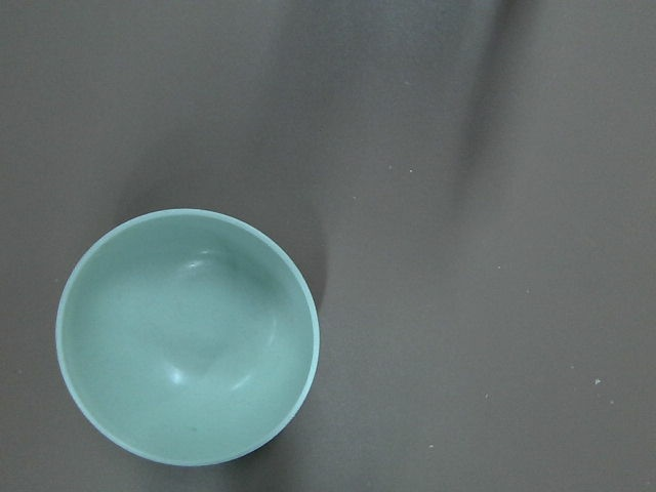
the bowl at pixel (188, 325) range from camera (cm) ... 29.0
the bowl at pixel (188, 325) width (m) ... 0.133
